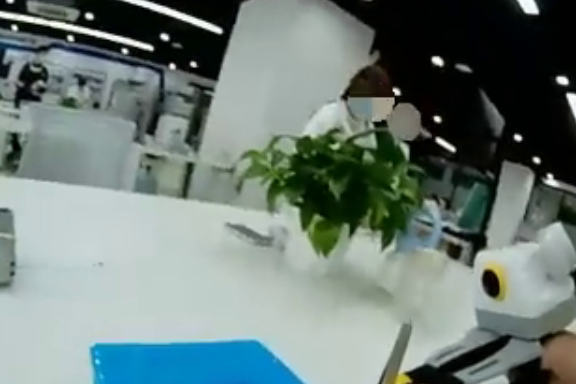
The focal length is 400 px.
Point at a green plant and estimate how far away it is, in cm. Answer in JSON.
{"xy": [348, 186], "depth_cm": 73.1}
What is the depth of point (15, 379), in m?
0.284
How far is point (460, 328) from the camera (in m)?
0.748
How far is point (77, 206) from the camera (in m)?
0.836
